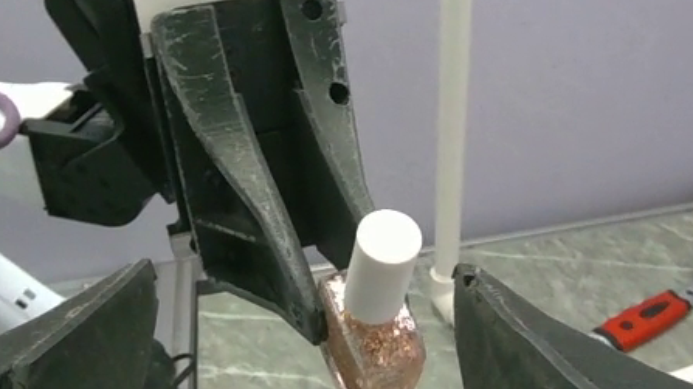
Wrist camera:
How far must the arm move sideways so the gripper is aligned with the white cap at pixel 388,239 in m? 0.02m to the right
